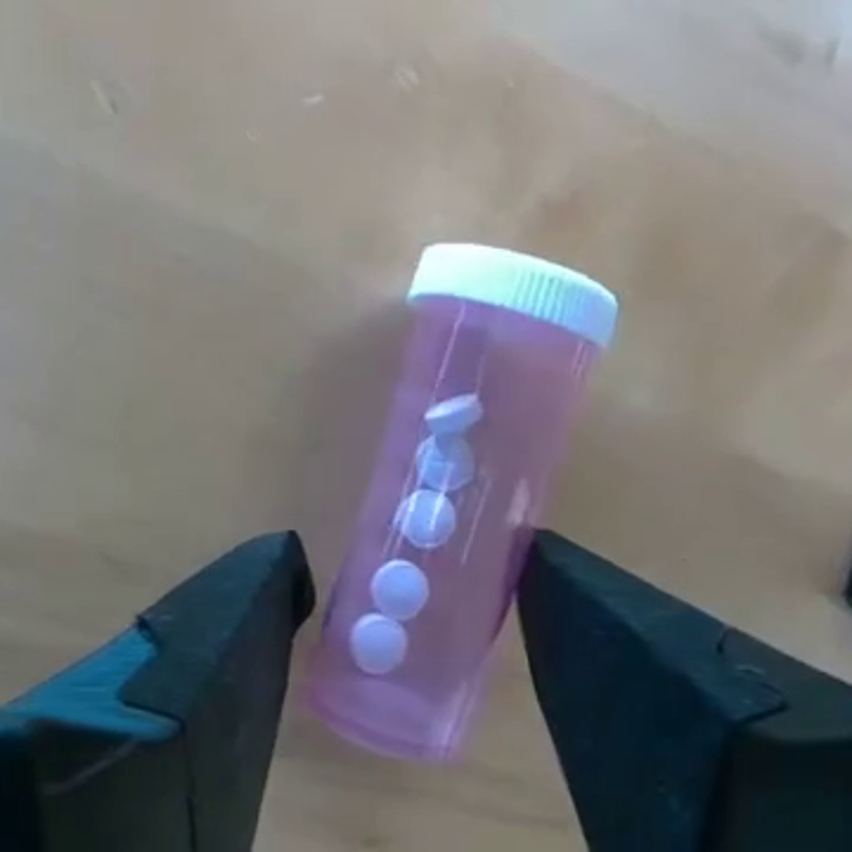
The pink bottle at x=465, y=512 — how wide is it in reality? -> 20 mm.
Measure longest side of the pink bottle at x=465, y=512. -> 60 mm.
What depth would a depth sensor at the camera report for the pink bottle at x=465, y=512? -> 90 mm.
